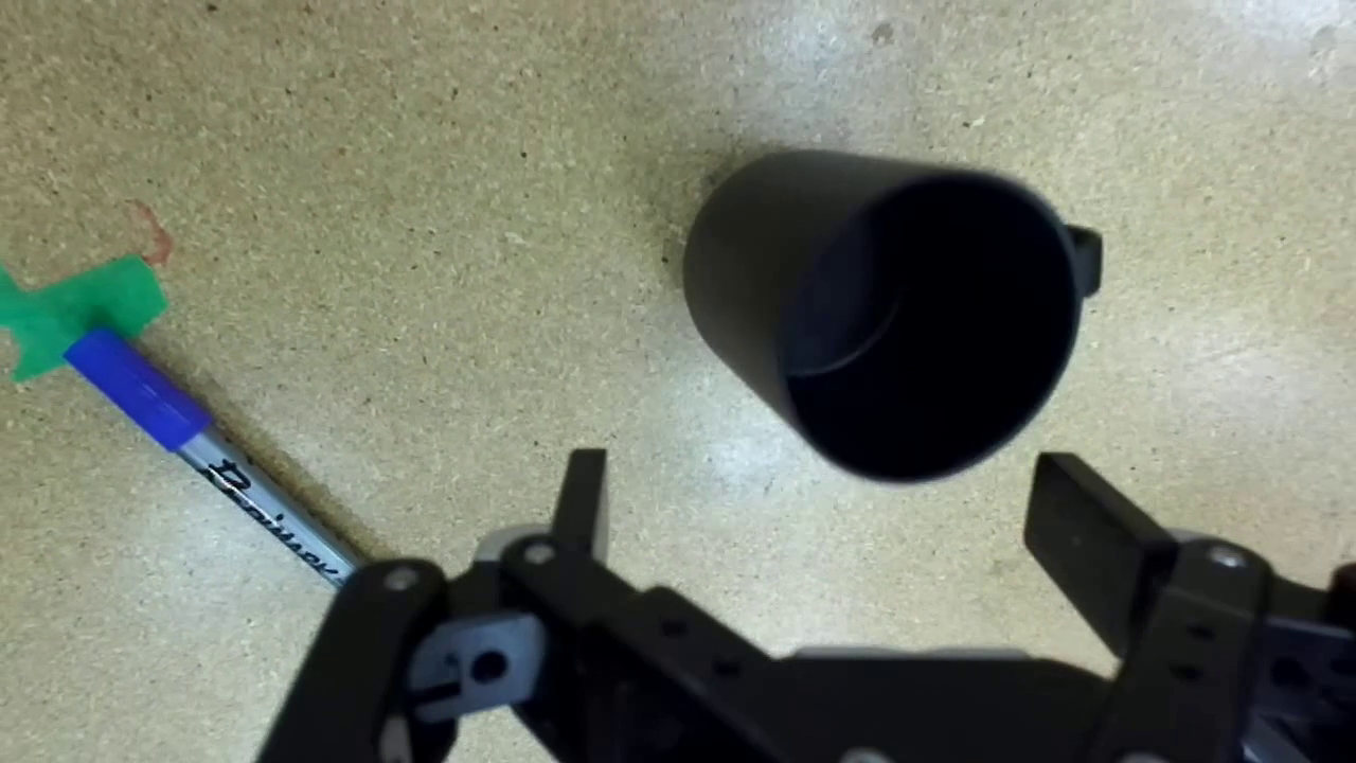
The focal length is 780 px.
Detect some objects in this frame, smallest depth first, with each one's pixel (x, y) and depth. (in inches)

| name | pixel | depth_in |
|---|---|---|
| green tape | [124, 296] | 10.1 |
| blue marker | [173, 419] | 10.2 |
| black mug | [908, 320] | 11.0 |

